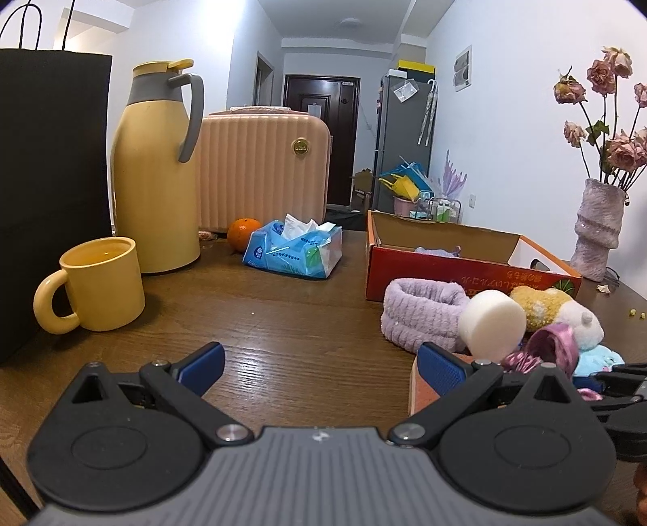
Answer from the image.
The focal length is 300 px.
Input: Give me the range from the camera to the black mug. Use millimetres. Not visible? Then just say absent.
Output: absent
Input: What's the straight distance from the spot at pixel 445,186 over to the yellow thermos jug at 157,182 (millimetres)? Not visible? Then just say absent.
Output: 2463 millimetres.
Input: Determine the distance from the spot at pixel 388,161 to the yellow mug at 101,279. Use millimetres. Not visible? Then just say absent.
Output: 3073 millimetres.
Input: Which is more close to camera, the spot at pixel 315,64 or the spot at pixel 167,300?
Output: The spot at pixel 167,300.
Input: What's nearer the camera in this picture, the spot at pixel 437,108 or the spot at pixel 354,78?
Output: The spot at pixel 437,108.
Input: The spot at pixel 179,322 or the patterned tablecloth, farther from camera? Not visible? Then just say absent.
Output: absent
